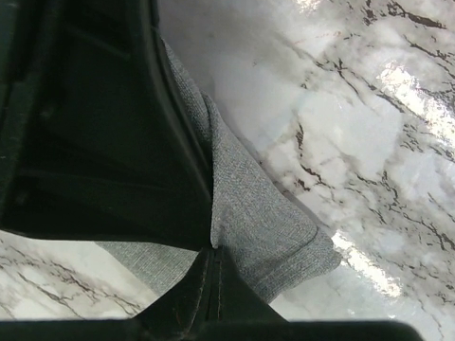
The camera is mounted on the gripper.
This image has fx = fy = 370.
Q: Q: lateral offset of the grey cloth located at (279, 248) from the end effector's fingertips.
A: Maybe 26 mm right.
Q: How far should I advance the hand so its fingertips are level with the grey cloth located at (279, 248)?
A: 6 mm more.
